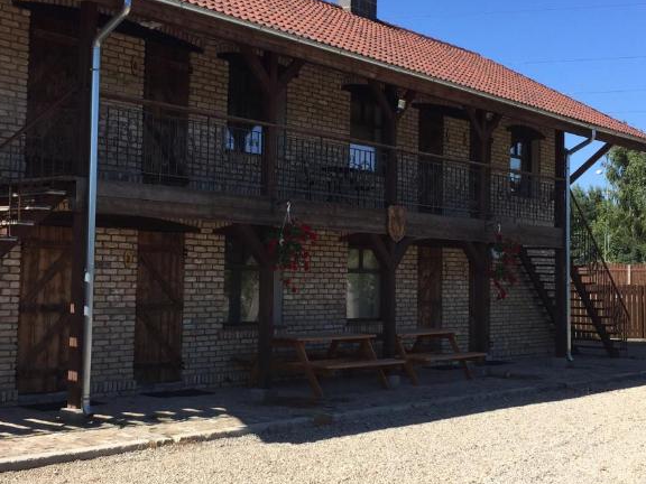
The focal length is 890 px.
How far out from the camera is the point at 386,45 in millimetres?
14860

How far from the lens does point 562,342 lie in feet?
55.2

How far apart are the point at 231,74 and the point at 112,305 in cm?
388

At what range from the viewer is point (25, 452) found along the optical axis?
713 centimetres

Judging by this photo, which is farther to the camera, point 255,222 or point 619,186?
point 619,186

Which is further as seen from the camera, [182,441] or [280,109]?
[280,109]

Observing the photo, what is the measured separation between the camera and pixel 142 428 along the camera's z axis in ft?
27.9

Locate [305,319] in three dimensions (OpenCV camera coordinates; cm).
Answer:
(-27, 117, 1352)

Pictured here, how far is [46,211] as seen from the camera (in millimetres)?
8466

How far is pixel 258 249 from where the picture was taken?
1100 centimetres

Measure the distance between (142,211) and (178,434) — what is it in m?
2.45

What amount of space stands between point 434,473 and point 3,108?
19.5 ft

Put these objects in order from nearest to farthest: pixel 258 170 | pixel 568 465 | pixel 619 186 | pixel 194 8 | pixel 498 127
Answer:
pixel 568 465
pixel 194 8
pixel 258 170
pixel 498 127
pixel 619 186

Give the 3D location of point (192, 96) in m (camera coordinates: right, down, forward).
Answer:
(-1.75, -1.94, 11.80)

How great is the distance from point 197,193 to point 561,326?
9151mm

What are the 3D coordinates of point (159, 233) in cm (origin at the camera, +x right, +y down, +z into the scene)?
(-209, -11, 1137)

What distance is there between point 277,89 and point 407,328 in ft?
19.9

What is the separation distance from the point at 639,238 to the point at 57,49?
31.4m

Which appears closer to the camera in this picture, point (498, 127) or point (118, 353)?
point (118, 353)

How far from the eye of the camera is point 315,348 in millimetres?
13510

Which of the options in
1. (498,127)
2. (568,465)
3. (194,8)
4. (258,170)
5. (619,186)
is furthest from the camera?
(619,186)

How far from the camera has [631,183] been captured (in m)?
33.3

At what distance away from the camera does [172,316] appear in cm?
1152
